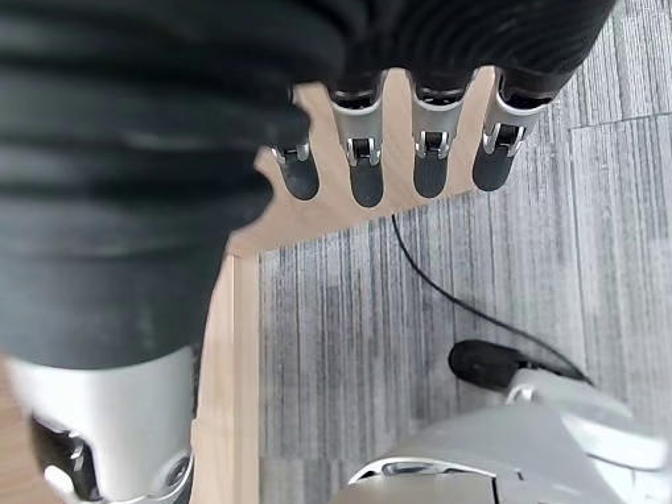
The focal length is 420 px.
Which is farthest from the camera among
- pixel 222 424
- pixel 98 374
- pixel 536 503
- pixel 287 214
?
pixel 222 424

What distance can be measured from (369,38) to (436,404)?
612 millimetres

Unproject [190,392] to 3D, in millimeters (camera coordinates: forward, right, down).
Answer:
(80, -28, 27)

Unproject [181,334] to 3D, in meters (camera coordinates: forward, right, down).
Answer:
(0.069, -0.026, 0.014)

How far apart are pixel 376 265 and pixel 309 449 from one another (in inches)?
12.58

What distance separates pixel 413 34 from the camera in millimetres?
71

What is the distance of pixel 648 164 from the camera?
569 millimetres

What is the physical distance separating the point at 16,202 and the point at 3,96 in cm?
1.1

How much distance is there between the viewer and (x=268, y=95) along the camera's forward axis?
0.06 metres

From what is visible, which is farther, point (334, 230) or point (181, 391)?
point (334, 230)

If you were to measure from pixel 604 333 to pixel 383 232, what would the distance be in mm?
344

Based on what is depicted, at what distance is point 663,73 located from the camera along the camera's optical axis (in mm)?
583

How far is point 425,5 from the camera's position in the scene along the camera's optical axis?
64 millimetres

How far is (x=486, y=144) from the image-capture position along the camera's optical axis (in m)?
0.16

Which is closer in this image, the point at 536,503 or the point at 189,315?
the point at 189,315

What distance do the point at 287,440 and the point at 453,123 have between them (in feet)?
2.14

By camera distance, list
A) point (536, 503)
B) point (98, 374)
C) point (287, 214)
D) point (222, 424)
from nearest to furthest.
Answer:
point (98, 374), point (536, 503), point (287, 214), point (222, 424)

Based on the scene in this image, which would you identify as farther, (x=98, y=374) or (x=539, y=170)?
(x=539, y=170)

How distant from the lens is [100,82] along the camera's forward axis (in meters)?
0.05

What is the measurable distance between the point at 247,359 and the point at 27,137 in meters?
0.67

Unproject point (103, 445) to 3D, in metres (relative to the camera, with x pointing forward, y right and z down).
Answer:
(0.066, -0.038, 0.031)

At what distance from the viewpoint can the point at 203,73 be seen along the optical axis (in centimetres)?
5.5

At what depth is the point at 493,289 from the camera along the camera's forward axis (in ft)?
1.99
